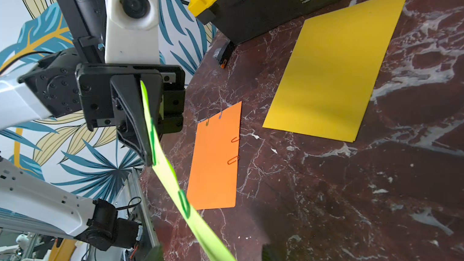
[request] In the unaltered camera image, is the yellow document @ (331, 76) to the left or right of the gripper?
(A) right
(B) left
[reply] A
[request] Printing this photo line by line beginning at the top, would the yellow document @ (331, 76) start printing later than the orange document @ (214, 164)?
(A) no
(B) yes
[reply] A
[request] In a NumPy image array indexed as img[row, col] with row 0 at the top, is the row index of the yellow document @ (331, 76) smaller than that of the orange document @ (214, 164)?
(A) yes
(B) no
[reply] A
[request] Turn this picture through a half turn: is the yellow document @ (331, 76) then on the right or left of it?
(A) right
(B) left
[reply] B
